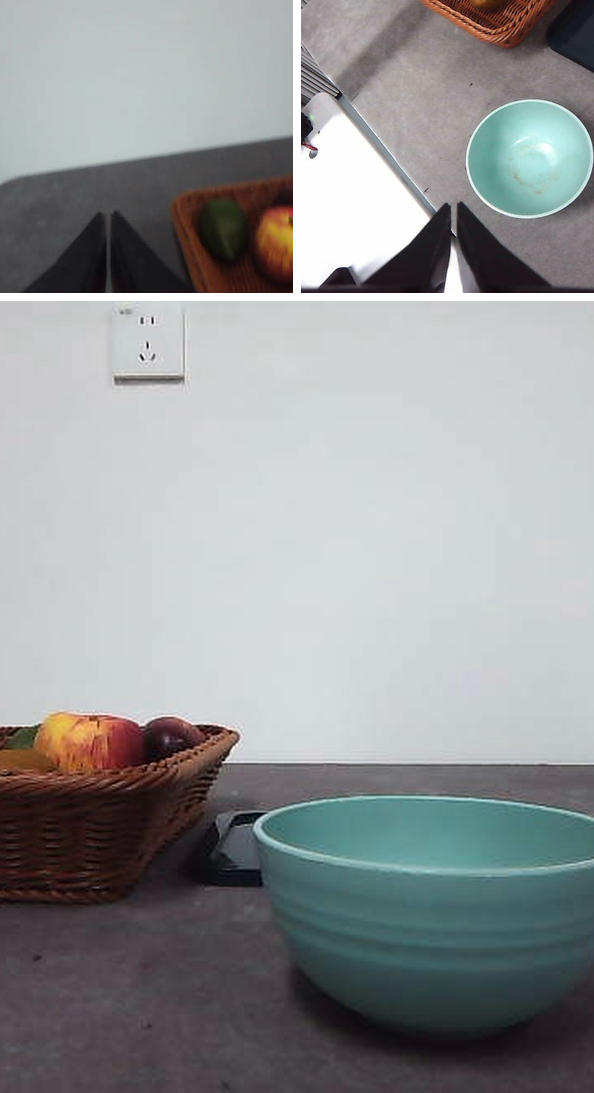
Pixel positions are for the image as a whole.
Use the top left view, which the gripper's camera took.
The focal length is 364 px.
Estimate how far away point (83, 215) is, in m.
0.590
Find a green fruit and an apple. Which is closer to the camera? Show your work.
Green fruit: pixel (224, 228), depth: about 40.0 cm
Apple: pixel (290, 244), depth: about 34.2 cm
Depths: 34.2 < 40.0
Closer to the camera: apple
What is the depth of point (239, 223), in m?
0.406
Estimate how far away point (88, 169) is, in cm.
77.1
